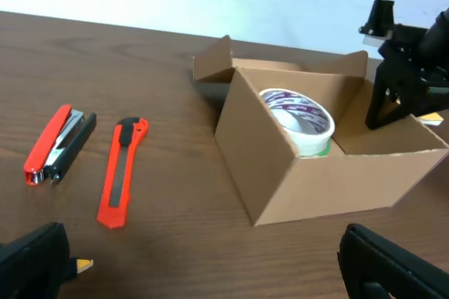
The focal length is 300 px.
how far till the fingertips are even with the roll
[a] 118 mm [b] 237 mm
b
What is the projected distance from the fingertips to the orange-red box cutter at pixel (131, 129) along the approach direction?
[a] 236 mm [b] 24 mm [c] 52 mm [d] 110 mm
a
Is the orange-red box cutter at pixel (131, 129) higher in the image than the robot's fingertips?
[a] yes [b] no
a
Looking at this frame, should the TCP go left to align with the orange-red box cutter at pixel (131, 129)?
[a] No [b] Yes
b
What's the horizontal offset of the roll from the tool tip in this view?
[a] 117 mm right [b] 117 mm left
a
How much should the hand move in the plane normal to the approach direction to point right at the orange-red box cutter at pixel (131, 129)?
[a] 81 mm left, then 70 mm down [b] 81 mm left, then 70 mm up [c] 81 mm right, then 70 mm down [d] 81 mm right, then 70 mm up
a
